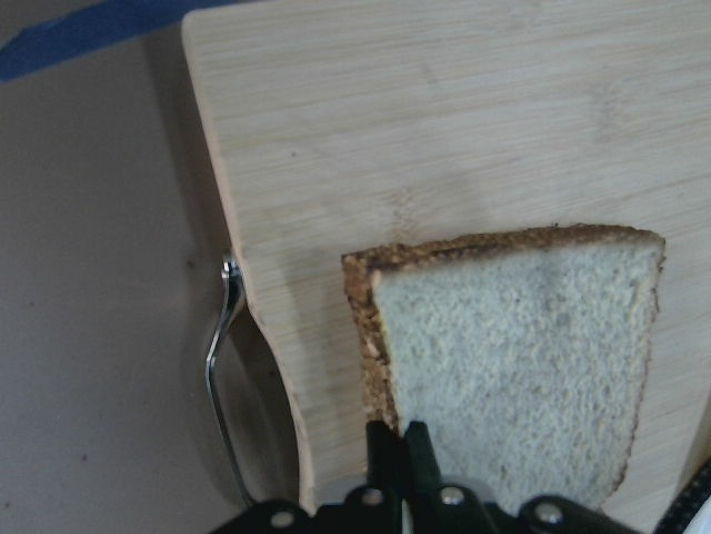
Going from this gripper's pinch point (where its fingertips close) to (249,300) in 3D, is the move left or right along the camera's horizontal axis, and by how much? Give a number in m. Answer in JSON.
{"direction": "left", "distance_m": 0.044}

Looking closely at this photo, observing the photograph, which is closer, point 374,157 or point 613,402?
point 374,157

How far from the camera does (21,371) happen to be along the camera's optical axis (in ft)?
0.491

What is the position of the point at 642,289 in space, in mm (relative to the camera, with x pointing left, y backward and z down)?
(-95, -172, 8)

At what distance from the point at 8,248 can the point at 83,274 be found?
0.065 ft

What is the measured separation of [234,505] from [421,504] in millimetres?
94

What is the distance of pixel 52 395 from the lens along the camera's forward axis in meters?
0.154

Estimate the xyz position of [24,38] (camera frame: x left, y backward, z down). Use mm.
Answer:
(84, -130, -58)

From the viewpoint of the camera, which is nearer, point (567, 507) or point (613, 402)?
point (567, 507)

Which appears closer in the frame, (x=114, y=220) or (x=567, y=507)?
(x=567, y=507)

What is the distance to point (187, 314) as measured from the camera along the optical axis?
15.9cm

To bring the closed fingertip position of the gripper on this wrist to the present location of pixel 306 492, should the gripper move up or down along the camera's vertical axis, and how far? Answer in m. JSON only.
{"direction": "down", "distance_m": 0.020}

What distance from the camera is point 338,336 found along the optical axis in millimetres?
163

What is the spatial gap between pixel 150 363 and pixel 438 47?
0.128 m

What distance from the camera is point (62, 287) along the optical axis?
0.483ft

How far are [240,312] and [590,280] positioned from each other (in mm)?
113

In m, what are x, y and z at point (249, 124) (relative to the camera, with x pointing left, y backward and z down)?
(0.029, -0.140, -0.039)

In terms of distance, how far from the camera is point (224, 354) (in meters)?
0.166

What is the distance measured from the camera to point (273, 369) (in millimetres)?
172

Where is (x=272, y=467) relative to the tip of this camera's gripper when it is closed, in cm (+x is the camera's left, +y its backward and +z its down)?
(4.2, -2.2, 1.3)

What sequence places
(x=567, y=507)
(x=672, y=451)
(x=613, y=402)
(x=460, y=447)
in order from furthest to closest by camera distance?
(x=672, y=451), (x=613, y=402), (x=460, y=447), (x=567, y=507)

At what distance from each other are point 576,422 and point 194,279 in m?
0.138

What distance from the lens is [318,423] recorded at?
170 mm

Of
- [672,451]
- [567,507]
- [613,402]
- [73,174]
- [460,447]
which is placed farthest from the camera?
[672,451]

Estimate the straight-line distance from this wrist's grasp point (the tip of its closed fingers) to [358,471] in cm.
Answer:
2.5

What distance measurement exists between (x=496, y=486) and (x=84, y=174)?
160 millimetres

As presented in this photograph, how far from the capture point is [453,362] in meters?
0.157
